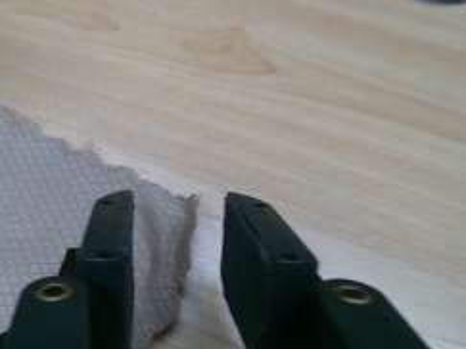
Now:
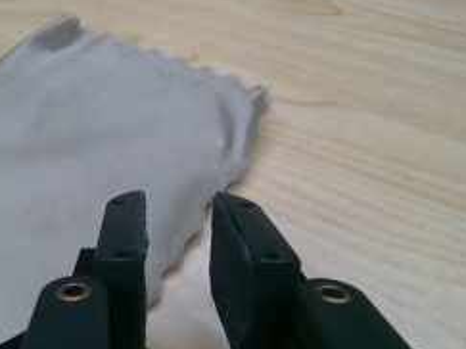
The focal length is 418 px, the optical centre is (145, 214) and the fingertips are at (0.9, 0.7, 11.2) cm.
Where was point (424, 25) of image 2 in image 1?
[373, 89]
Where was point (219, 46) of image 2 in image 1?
[123, 126]
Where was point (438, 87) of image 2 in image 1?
[393, 183]
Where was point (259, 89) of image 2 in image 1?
[181, 198]
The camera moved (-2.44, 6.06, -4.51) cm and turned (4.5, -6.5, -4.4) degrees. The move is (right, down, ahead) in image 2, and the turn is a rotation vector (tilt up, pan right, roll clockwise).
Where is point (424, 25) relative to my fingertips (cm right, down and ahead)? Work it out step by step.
In image 1: (373, 89)
Lens distortion: small
Without the rotation = (373, 89) rotated by (-4.5, 6.5, 4.4) degrees = (442, 137)
Parallax in y = 137 - 25 = 112 px
Pixels from centre = 137 - 214 = -77 px
Depth = (focal length * move down - pixels from centre * move ahead) / parallax = (418 * 6.06 - (-77) * (-4.51)) / 112 = (2533.08 - 347.27) / 112 = 2185.81 / 112 = 19.5 cm
Right of the camera ≈ 13.2 cm
Down from the camera ≈ -8.9 cm
Offset = (right, down, depth) - fingertips = (13.2, -8.9, 19.5) - (0.9, 0.7, 11.2) = (12.3, -9.6, 8.3) cm
Between the fingers? no
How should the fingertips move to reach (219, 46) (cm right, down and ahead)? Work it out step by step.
In image 1: (123, 126)
Lens distortion: small
Without the rotation = (123, 126) rotated by (-4.5, 6.5, 4.4) degrees = (176, 160)
Parallax in y = 160 - 46 = 114 px
Pixels from centre = 160 - 214 = -54 px
Depth = (focal length * move down - pixels from centre * move ahead) / parallax = (418 * 6.06 - (-54) * (-4.51)) / 114 = (2533.08 - 243.54) / 114 = 2289.54 / 114 = 20.1 cm
Right of the camera = (x - centre x) * depth / focal length = (219 - 145) * 20.1 / 418 = 3.6 cm
Down from the camera = (y - centre y) * depth / focal length = (46 - 214) * 20.1 / 418 = -8.1 cm
Offset = (right, down, depth) - fingertips = (3.6, -8.1, 20.1) - (0.9, 0.7, 11.2) = (2.7, -8.8, 8.9) cm
Between the fingers? no
